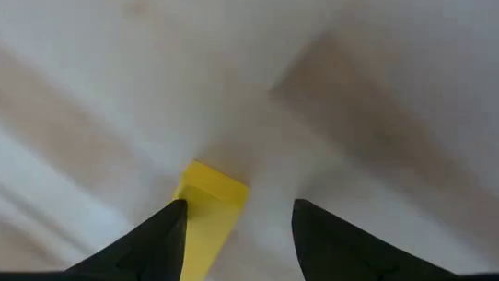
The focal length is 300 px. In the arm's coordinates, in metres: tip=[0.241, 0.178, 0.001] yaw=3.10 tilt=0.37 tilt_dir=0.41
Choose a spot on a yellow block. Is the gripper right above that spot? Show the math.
Yellow block: pixel (210, 208)
Spot straight below the gripper: (241, 212)
Offset right in the image ≈ -0.010 m
Offset up in the image ≈ 0.003 m
Image right, in the arm's axes = (cos(yaw), sin(yaw)) = (cos(3.10), sin(3.10)) = (-0.999, 0.042)
Image up, in the arm's axes = (-sin(yaw), cos(yaw)) = (-0.042, -0.999)
Move = offset right × image right + offset up × image up = -0.010 × (-0.999, 0.042) + 0.003 × (-0.042, -0.999) = (0.010, -0.003) m
Target = tip + move = (0.241, 0.178) + (0.010, -0.003) = (0.251, 0.175) m
Length of the move = √(0.010² + (-0.003)²) = 0.010 m
Lined up (within 0.02 m)? 0.010 < 0.02, so yes
